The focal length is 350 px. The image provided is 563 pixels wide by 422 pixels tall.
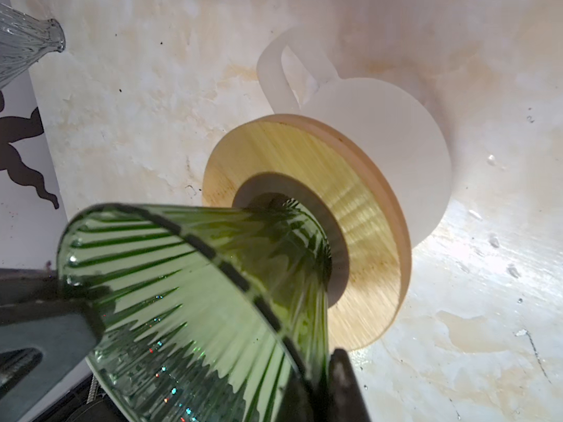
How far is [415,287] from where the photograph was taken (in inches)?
9.28

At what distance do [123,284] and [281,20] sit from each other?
172 millimetres

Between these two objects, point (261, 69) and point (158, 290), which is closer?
point (158, 290)

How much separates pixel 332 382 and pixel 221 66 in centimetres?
23.6

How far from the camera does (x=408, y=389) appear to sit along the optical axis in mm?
278

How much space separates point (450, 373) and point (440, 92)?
0.602 ft

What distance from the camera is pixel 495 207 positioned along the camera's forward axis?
182 mm

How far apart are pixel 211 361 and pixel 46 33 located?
38.8 cm

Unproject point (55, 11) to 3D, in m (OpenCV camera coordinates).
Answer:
(-0.232, -0.196, 0.374)

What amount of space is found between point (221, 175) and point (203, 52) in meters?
0.154

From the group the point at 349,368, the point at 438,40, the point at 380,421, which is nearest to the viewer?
the point at 349,368

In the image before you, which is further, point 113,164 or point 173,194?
point 113,164

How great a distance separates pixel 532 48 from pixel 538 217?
0.081 meters

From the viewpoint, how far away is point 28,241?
61.8 cm

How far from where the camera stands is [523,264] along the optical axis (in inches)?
7.30

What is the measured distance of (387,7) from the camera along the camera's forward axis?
6.86 inches

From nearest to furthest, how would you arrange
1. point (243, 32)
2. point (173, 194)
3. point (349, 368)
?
point (349, 368) < point (243, 32) < point (173, 194)

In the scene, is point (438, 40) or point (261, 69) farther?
point (261, 69)

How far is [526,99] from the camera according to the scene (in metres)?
0.152

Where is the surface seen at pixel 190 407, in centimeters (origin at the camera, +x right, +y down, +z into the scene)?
(-3.1, 6.4, 13.7)

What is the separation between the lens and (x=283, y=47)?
8.82 inches

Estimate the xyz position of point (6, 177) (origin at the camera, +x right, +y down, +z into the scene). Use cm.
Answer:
(-39.6, -5.0, 55.9)

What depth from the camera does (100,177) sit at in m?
0.455
